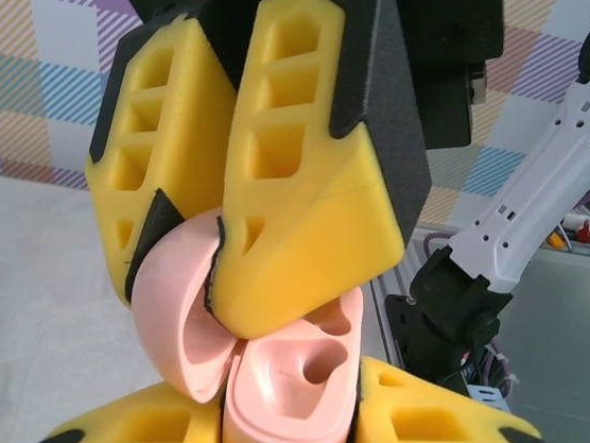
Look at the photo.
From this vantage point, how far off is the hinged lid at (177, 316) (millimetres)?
59
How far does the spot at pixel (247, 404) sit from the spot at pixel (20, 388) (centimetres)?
41
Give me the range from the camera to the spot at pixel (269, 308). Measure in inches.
3
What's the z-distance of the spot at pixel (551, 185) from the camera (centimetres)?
36
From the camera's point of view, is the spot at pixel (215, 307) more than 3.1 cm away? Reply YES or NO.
YES
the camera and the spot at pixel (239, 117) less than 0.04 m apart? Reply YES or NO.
NO
